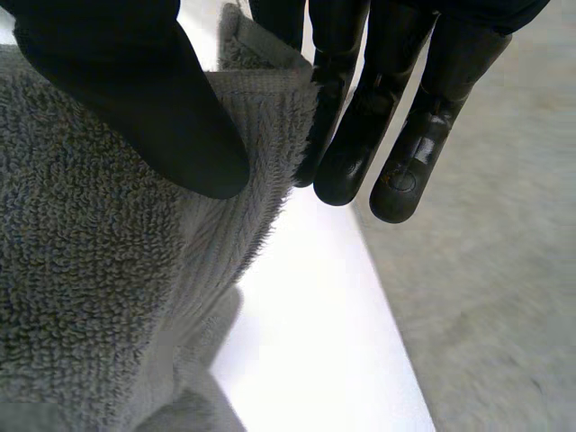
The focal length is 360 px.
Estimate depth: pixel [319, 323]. Around 45.3 centimetres.
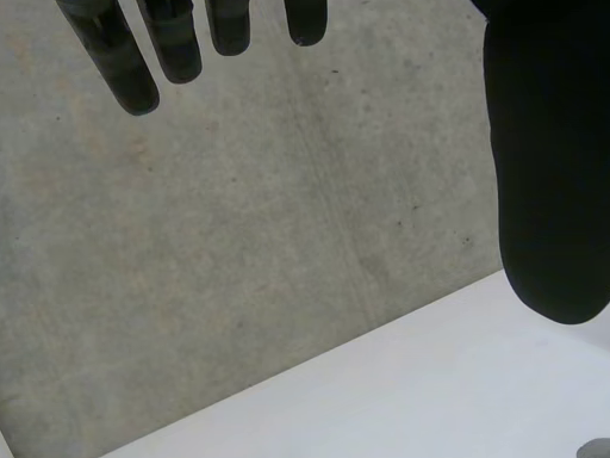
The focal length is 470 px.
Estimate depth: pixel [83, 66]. Around 66.5 centimetres.
